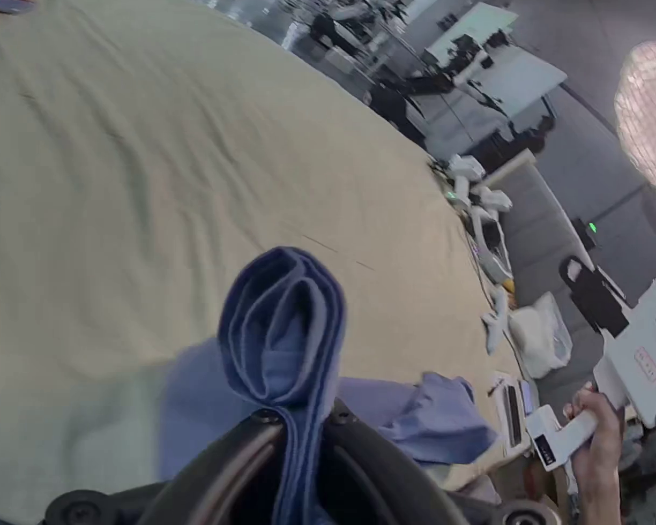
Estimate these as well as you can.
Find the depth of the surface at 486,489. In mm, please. The surface at 486,489 sits about 439mm away.
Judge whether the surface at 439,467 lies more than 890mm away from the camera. No.
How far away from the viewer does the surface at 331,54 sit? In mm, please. Estimated at 2889mm.
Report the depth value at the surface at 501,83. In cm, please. About 257cm from the camera.
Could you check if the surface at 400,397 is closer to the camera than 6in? No.
